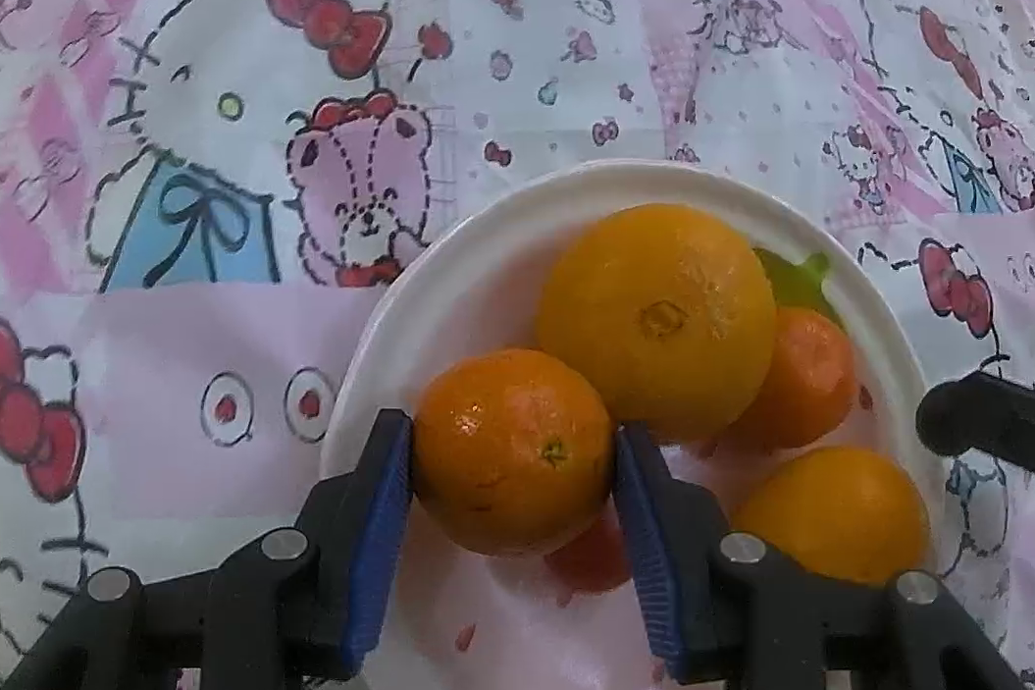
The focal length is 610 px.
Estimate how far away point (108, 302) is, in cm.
13.6
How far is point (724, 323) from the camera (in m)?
0.13
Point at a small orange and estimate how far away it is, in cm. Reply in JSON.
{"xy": [510, 450], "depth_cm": 10.4}
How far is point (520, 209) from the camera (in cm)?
16.3
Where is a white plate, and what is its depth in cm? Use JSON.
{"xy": [398, 327], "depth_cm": 14.5}
